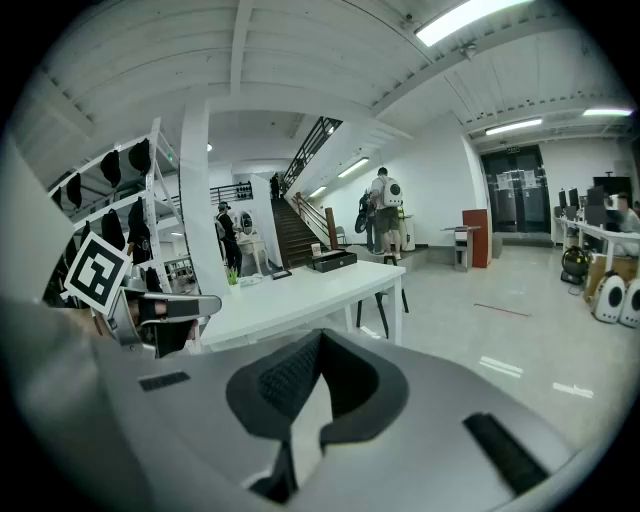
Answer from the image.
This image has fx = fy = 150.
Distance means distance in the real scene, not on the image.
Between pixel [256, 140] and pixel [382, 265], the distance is 8.42m.
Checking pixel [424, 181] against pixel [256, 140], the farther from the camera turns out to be pixel [256, 140].
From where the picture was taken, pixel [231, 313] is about 0.48m away.
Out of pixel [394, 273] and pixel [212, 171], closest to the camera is pixel [394, 273].
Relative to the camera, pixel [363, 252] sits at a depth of 1.58m.
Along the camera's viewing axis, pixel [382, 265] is 0.76m out.
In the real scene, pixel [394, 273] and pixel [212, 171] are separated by 8.88m, point to point.
